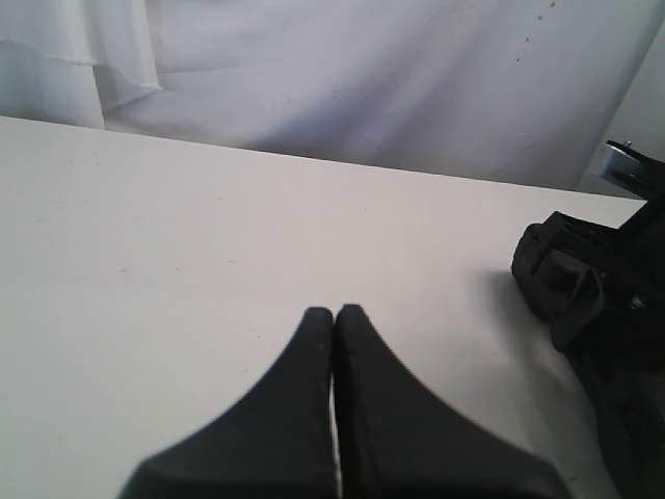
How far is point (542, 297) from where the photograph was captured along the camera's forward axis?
0.430 metres

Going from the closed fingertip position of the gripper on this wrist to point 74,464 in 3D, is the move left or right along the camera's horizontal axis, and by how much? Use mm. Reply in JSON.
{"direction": "left", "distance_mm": 144}

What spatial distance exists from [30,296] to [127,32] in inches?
18.87

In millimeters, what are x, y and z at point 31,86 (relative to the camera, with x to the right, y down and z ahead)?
(-431, -201, 745)

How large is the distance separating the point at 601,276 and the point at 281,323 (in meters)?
0.237

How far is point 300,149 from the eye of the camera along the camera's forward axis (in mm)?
837

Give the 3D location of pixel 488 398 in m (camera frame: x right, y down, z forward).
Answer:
(0.112, 0.122, 0.365)

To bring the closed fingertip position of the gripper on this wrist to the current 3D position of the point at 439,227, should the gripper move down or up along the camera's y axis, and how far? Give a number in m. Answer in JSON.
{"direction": "up", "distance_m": 0.031}

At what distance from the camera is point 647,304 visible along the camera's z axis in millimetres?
332

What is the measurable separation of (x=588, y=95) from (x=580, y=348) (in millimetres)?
586

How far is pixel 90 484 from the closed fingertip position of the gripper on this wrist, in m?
0.232

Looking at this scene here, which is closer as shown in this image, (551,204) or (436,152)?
(551,204)

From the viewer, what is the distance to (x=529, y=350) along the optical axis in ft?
1.357

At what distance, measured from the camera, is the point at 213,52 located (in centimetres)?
76.9

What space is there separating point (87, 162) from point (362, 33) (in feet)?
1.375

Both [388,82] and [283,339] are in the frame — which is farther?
[388,82]

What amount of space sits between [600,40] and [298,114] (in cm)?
46.9

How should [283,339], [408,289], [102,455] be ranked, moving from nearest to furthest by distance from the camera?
[102,455] → [283,339] → [408,289]

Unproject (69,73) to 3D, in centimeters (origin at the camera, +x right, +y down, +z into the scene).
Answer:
(-37.0, -21.6, 73.0)

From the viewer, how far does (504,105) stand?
0.826 metres

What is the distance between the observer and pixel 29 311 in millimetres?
382

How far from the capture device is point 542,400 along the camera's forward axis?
370 mm

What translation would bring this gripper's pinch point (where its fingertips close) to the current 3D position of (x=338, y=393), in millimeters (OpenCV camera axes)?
(0, 1, -18)

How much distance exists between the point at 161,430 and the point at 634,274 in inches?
12.21

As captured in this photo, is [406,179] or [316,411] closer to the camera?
[316,411]

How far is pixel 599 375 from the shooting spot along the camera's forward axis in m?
0.348

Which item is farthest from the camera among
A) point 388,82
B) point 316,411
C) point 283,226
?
point 388,82
